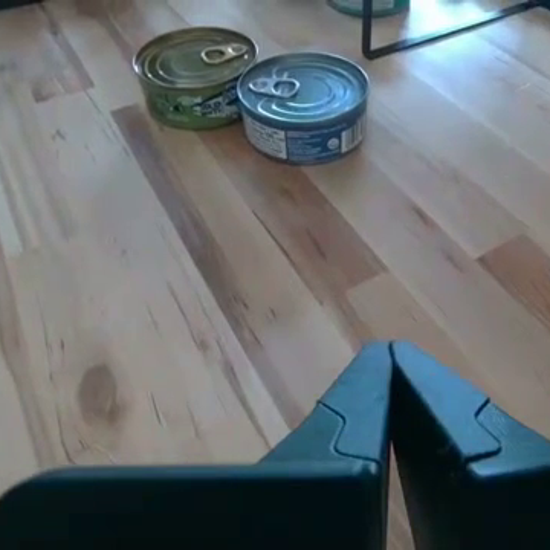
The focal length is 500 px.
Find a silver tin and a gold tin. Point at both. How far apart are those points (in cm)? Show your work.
Silver tin: at (304, 104), depth ≈ 31.6 cm
Gold tin: at (199, 77), depth ≈ 33.3 cm
Difference across the image ≈ 7.7 cm
Depth difference = 33.3 - 31.6 = 1.7 cm
Distance = √(difference across the image² + depth difference²) = √(7.7² + 1.7²) = 7.9 cm
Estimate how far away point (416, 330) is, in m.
0.246
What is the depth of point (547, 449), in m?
0.062
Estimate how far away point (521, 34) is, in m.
0.445
